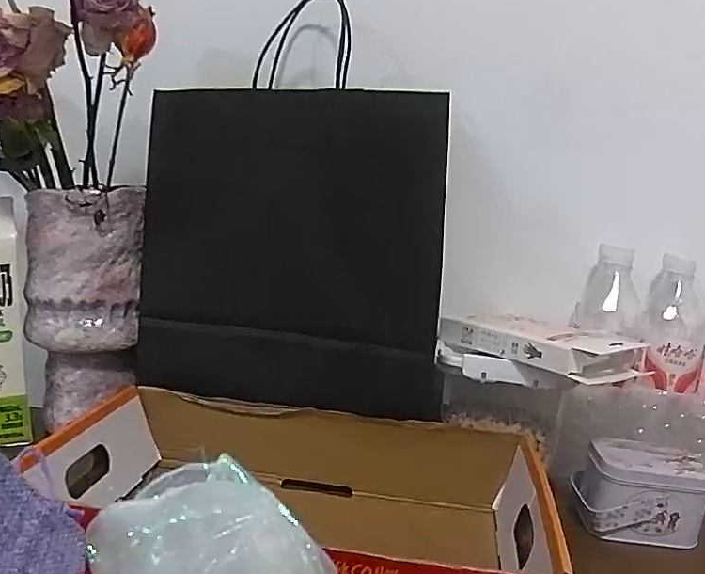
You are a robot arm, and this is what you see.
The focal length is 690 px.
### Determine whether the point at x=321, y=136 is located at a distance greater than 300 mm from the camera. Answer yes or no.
yes

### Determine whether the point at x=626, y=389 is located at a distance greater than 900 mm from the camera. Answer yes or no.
no

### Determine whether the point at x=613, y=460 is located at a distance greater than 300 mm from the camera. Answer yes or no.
yes

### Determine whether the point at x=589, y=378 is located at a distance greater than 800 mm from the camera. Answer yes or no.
no

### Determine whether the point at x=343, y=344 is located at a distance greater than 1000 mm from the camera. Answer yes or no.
no

